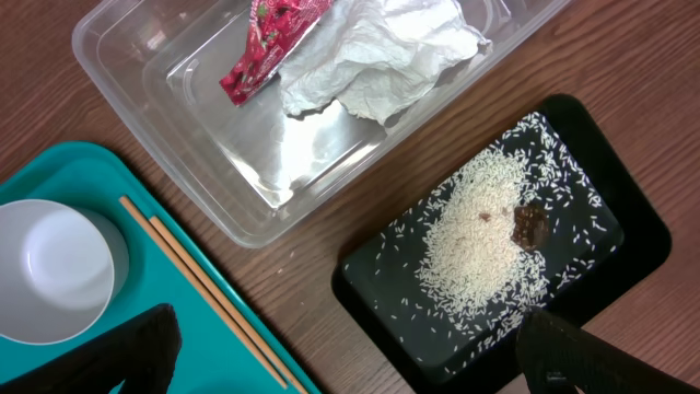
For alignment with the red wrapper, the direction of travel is left.
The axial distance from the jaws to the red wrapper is 0.248 meters.
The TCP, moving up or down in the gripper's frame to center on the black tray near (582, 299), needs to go 0.168 meters down.
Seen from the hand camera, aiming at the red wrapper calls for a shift up.
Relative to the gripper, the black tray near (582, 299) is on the right.
